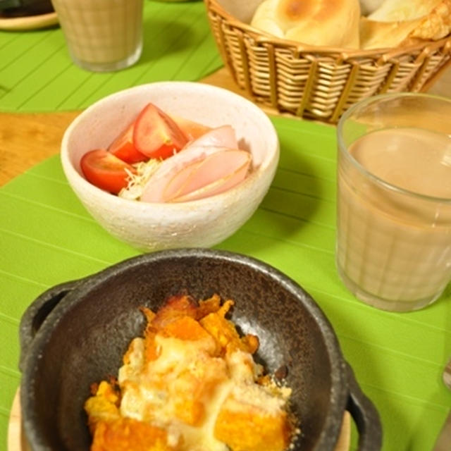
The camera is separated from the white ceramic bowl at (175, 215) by 18.7 in.
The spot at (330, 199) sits 22.2 in from the camera.
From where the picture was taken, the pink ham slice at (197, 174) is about 19.6 in away.
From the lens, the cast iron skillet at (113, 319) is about 17.8 in away.
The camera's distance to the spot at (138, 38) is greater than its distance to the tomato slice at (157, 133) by 6.1 in.
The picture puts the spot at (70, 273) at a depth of 20.0 in.
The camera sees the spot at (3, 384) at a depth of 17.7 in.
